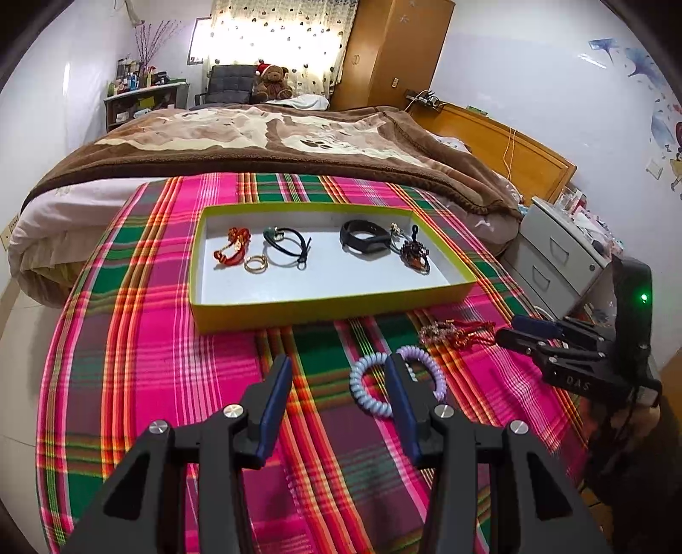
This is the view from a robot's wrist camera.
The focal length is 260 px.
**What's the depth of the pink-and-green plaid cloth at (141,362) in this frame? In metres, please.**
Depth: 0.148m.

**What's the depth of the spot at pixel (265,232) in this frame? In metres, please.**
Depth: 0.266m.

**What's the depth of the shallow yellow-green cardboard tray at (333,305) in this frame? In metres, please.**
Depth: 0.201m.

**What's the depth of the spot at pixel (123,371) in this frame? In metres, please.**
Depth: 0.138m.

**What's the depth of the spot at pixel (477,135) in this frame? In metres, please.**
Depth: 1.278m.

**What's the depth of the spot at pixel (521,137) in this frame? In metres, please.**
Depth: 1.002m.

